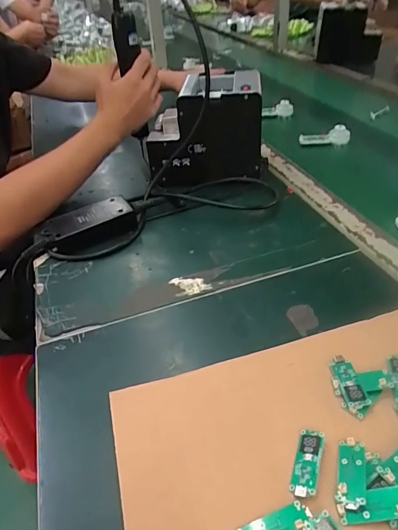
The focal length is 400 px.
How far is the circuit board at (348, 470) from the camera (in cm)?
28.9
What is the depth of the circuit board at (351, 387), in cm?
34.8
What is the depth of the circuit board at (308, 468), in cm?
29.8
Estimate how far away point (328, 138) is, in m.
0.755
